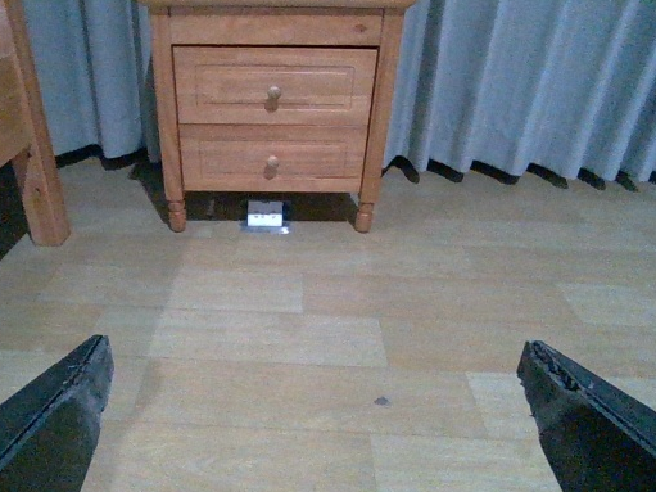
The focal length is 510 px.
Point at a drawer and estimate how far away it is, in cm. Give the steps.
Pixel: (244, 85)
Endpoints: (176, 84), (371, 87)
Size in pixels = √((371 - 176)² + (87 - 84)²) = 195 px
Physical size ≈ 37.1 cm
Distance from the camera = focal length · physical size / size in pixels = 510 · 37.1 / 195 = 97.0 cm
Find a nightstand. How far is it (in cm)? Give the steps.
Pixel: (275, 72)
Endpoints: (157, 101), (391, 103)
Size in pixels = √((391 - 157)² + (103 - 101)²) = 234 px
Physical size ≈ 44.9 cm
Distance from the camera = focal length · physical size / size in pixels = 510 · 44.9 / 234 = 97.9 cm
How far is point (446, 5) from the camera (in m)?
1.123
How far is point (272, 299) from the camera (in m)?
0.966
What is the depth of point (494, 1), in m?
1.133
